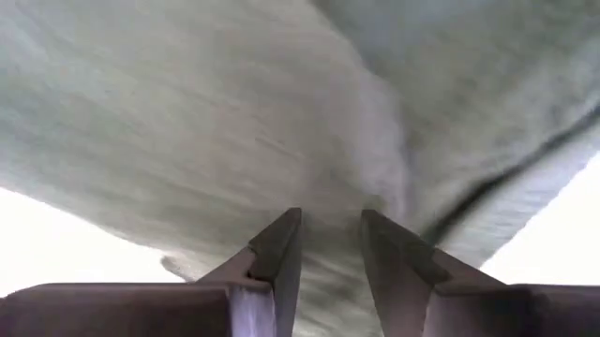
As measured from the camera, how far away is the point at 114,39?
11.1 centimetres

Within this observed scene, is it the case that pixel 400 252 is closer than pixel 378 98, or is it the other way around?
pixel 400 252

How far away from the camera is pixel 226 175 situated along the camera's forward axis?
0.396 ft

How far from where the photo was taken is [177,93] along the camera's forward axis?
0.115 m

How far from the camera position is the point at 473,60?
0.339 feet

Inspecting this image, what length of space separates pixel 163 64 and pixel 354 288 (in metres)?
0.115

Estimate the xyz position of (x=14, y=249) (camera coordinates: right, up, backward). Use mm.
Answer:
(-150, -42, -157)

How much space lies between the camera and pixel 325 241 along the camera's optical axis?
0.119 meters

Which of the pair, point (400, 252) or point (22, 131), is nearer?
point (400, 252)

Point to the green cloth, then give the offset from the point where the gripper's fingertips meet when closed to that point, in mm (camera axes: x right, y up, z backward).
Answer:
(330,201), offset (1, 6, -8)

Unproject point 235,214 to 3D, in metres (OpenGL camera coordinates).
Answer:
(-0.027, -0.018, -0.124)

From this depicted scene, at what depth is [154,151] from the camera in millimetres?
122

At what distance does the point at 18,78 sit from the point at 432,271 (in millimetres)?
162

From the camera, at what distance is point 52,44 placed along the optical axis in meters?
0.114

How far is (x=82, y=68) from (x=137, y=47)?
0.025m

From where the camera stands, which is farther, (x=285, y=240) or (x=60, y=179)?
(x=60, y=179)

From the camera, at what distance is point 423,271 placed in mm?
63
